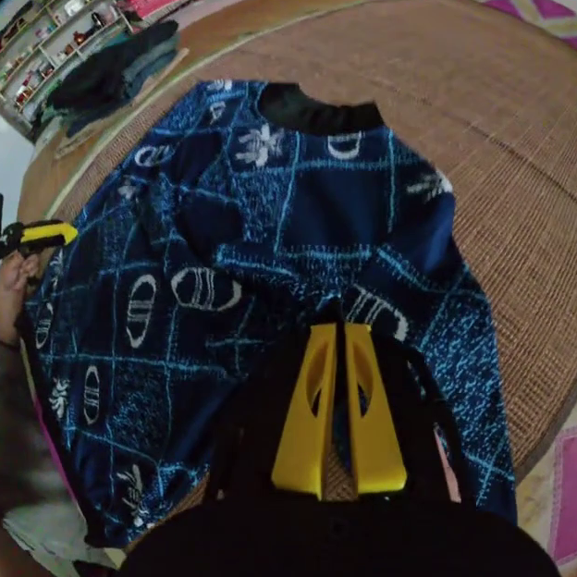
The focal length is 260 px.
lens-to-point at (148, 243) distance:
30.8 centimetres
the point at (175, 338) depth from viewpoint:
25.0 centimetres
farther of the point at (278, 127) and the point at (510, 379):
the point at (278, 127)
